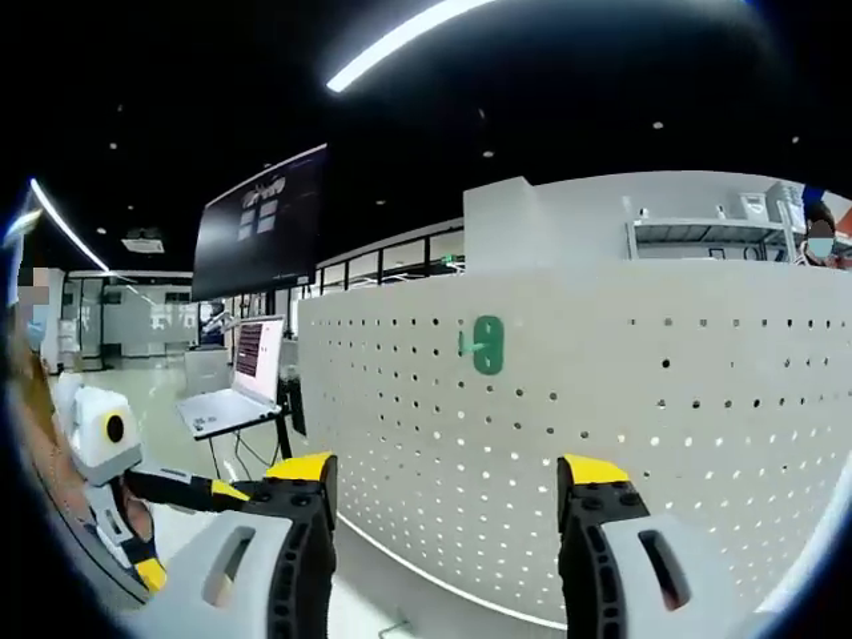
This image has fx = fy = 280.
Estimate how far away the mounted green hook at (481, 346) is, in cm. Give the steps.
Real size ~ 4.5 cm
Edge pixels: (481, 316), (481, 373)
Size in pixels = 373 - 316 = 57 px
Depth = focal length * real size / size in pixels = 280 * 4.5 / 57 = 22.1 cm
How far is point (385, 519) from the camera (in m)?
0.30
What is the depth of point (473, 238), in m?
2.88
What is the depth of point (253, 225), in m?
0.59
